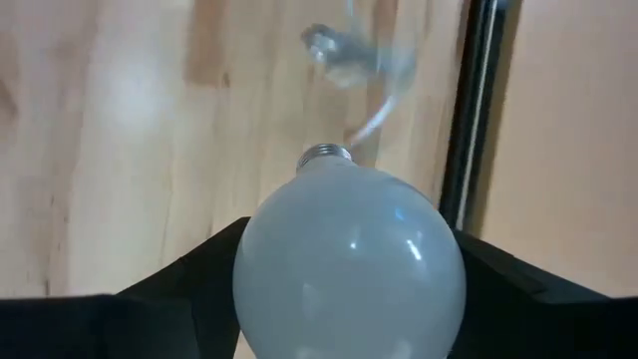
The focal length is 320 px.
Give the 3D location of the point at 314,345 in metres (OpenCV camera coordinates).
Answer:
(-0.001, 0.036, 0.070)

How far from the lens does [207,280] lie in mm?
69

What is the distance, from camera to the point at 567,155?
0.507 m

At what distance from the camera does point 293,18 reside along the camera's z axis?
1.216ft

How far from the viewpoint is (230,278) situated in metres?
0.079

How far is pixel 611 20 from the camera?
0.511 meters

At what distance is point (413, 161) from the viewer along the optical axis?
17.00 inches

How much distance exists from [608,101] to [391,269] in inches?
25.93

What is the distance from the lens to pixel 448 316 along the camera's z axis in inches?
2.88

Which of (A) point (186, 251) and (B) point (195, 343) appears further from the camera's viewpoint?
(A) point (186, 251)

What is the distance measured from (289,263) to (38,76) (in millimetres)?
365

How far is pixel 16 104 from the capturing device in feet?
0.991

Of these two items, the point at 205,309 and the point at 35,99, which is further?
the point at 35,99

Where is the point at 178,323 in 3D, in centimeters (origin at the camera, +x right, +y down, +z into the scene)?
(-2.4, 2.5, 5.6)

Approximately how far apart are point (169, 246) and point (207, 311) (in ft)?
1.038

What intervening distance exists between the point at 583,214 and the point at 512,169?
6.83 inches

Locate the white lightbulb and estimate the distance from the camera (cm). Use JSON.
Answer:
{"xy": [348, 264], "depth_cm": 7.0}

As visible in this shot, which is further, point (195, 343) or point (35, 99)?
point (35, 99)
